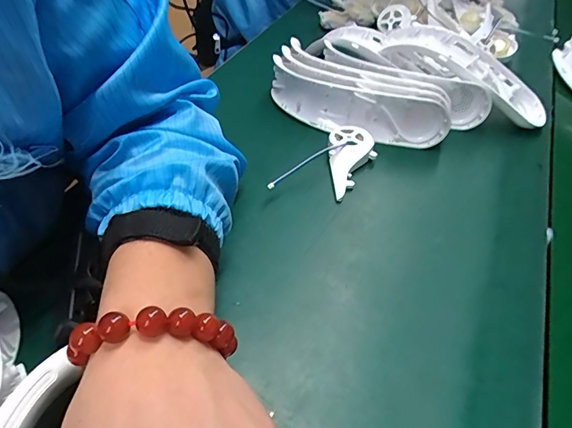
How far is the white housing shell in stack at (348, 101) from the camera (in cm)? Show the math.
Endpoints: (272, 85), (447, 135)
Physical size: about 19.0 cm
Size in pixels = sqrt((447 - 272)^2 + (135 - 85)^2) = 182 px
Focal length: about 430 px
Distance from the camera = focal length * physical size / size in pixels = 430 * 19.0 / 182 = 44.9 cm
